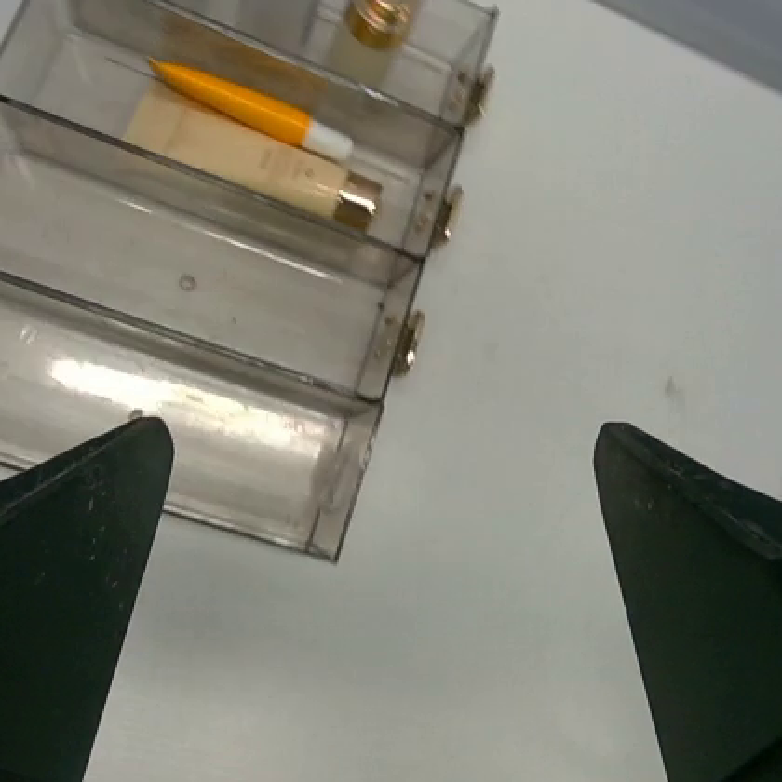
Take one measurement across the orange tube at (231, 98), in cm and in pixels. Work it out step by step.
Actual size ≈ 11.8 cm
Endpoints: (152, 61), (349, 153)
Size in pixels = √((349 - 152)² + (153 - 61)²) = 217 px
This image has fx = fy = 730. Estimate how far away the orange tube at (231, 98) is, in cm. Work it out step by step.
Depth = focal length · actual size / size in pixels = 730 · 11.8 / 217 = 39.7 cm
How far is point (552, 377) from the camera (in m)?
0.459
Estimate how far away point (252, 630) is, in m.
0.382
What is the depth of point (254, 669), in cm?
37.9
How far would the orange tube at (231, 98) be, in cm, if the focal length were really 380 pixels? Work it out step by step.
Depth = focal length · actual size / size in pixels = 380 · 11.8 / 217 = 20.7 cm
